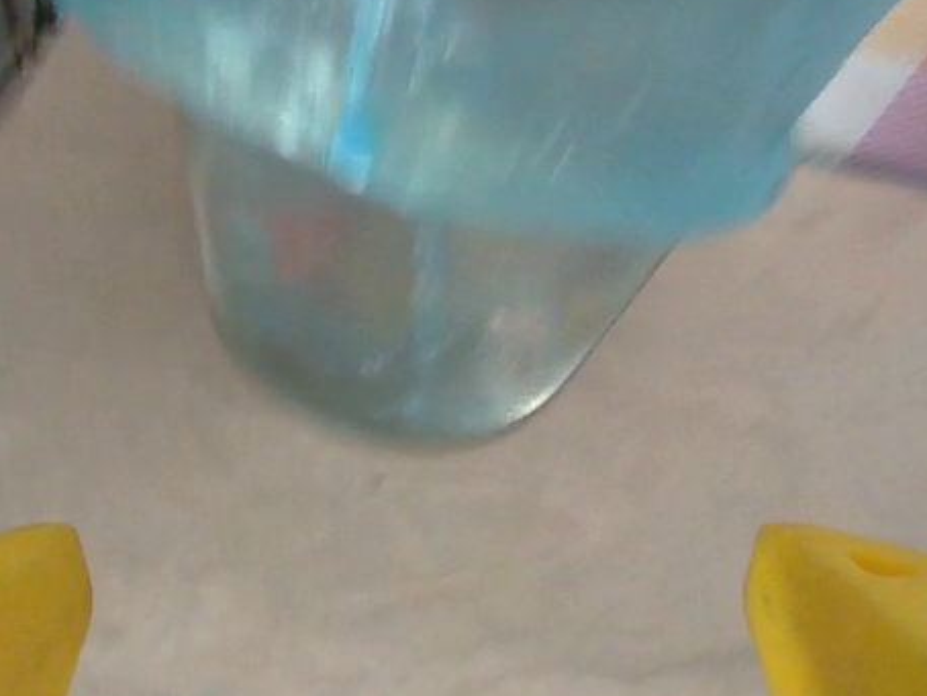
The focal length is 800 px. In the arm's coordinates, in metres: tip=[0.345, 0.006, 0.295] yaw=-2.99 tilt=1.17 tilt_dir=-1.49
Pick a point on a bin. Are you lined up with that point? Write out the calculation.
Bin: pixel (423, 141)
Going straight down, the gripper lands: below the image
Offset right in the image ≈ 0.008 m
Offset up in the image ≈ 0.113 m
Image right, in the arm's axes = (cos(yaw), sin(yaw)) = (cos(-2.99), sin(-2.99)) = (-0.989, -0.151)
Image up, in the arm's axes = (-sin(yaw), cos(yaw)) = (0.151, -0.989)
Move = offset right × image right + offset up × image up = 0.008 × (-0.989, -0.151) + 0.113 × (0.151, -0.989) = (0.009, -0.113) m
Goal = tip + move = (0.345, 0.006) + (0.009, -0.113) = (0.354, -0.107) m
Distance to move = √(0.009² + (-0.113)²) = 0.113 m
Lined up (within 0.02 m)? 0.113 ≥ 0.02, so no
